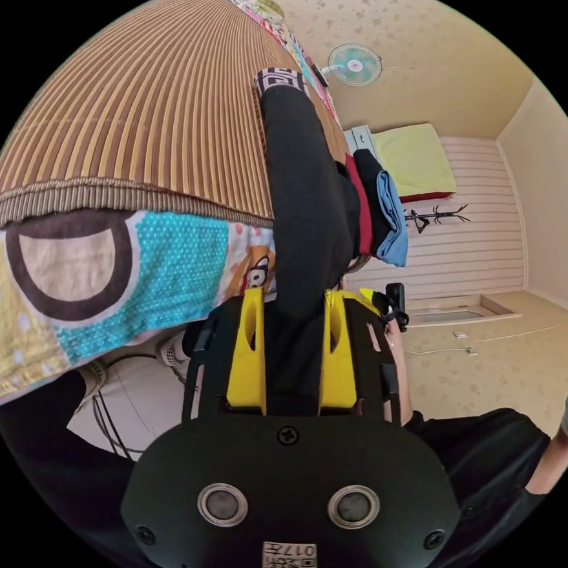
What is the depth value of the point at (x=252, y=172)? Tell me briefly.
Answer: I'd say 161 mm.
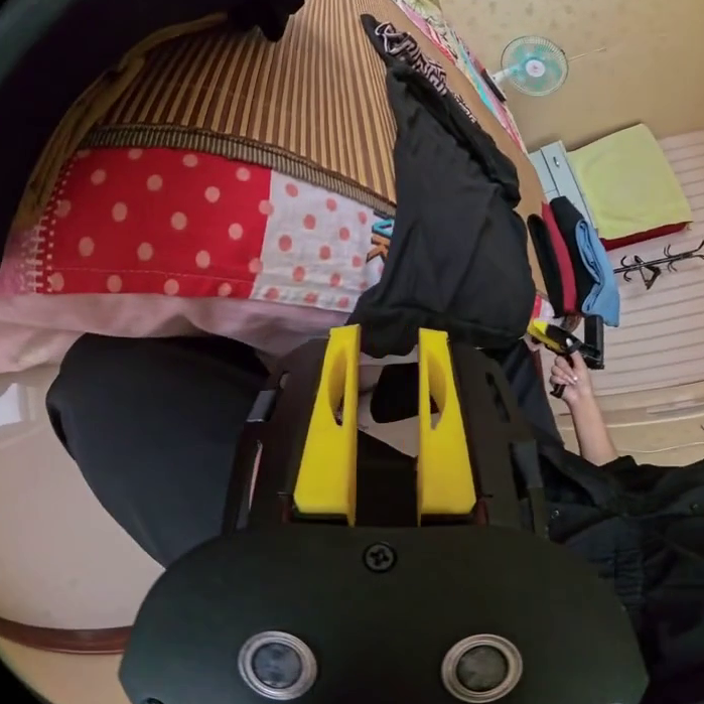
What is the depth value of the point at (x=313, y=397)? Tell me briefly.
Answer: I'd say 90 mm.
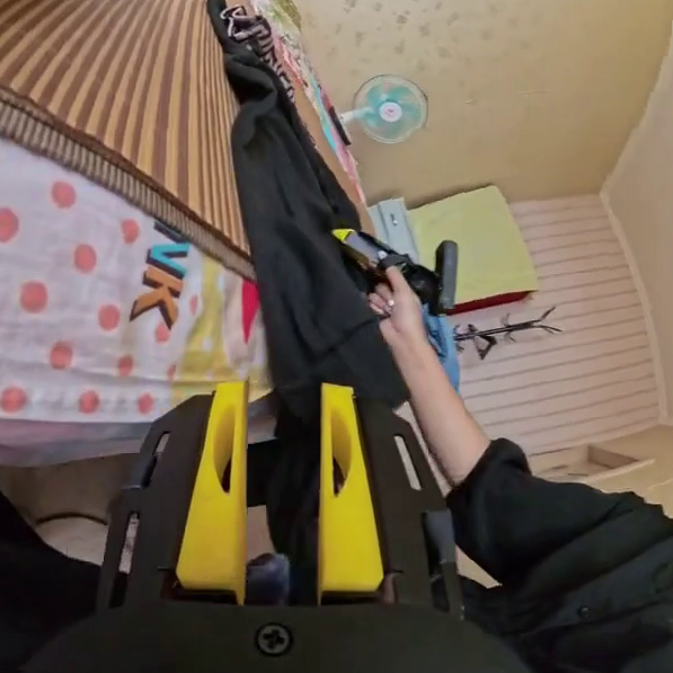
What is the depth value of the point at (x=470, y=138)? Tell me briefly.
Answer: I'd say 1986 mm.
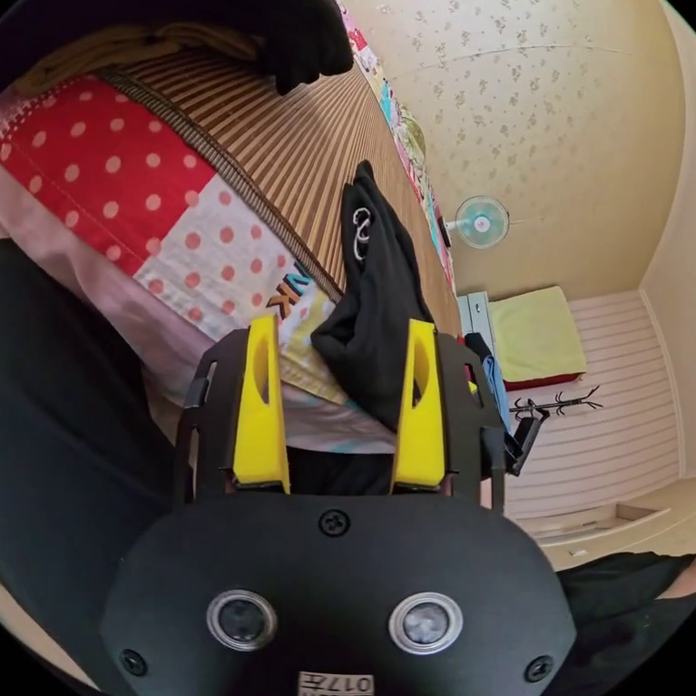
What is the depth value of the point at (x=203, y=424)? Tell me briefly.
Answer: I'd say 74 mm.
